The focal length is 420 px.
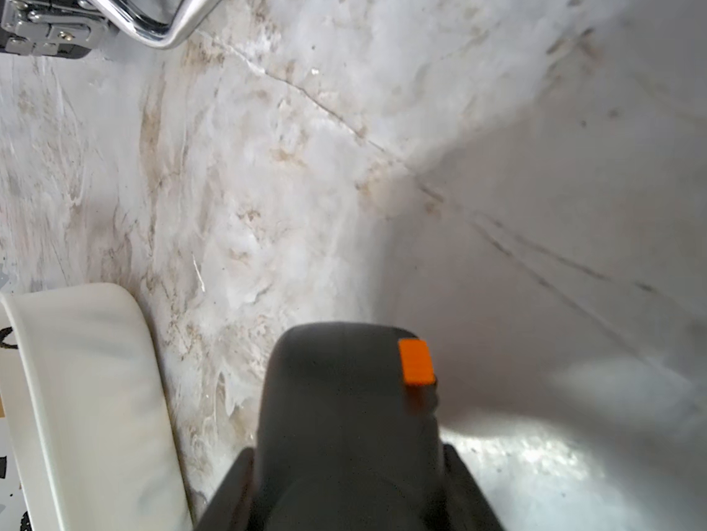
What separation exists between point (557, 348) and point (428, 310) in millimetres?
33

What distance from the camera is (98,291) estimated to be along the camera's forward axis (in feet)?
0.821

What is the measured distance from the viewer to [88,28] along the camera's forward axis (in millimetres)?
192

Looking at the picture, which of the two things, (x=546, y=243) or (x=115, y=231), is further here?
(x=115, y=231)

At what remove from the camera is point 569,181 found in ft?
0.282

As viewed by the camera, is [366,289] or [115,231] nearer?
[366,289]

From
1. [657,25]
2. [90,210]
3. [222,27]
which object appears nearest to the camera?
[657,25]

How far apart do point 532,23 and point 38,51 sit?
9.89 inches

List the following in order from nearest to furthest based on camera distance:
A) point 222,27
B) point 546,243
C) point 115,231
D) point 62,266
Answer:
point 546,243, point 222,27, point 115,231, point 62,266

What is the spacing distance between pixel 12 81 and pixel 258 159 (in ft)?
1.337

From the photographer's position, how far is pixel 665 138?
0.074m

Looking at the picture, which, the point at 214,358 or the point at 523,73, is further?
the point at 214,358

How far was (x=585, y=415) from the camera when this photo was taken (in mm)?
96

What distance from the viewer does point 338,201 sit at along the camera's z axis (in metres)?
0.132

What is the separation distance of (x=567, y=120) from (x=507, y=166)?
0.59 inches

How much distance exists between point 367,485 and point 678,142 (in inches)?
3.01

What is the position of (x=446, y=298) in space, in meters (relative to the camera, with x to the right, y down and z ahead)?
(0.025, 0.008, 0.113)

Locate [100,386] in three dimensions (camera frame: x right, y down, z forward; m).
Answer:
(-0.138, 0.060, 0.230)

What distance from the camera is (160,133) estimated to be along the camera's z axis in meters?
0.205

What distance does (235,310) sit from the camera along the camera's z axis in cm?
19.0

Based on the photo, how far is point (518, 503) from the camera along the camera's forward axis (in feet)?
0.370

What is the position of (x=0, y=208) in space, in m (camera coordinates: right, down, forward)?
(-0.495, -0.076, 0.573)
